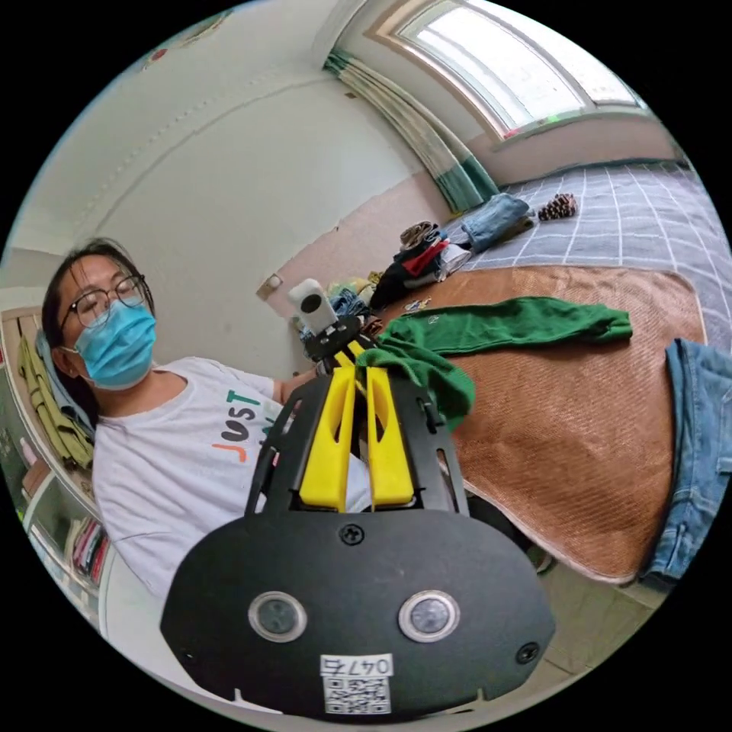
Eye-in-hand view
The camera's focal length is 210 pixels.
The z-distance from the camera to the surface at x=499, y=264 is 746 mm.
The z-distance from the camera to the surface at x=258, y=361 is 1727 mm.
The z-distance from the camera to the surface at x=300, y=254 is 1550 mm.
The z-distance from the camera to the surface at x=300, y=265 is 1583 mm.
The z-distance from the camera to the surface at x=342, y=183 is 1453 mm.
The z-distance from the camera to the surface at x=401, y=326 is 895 mm.
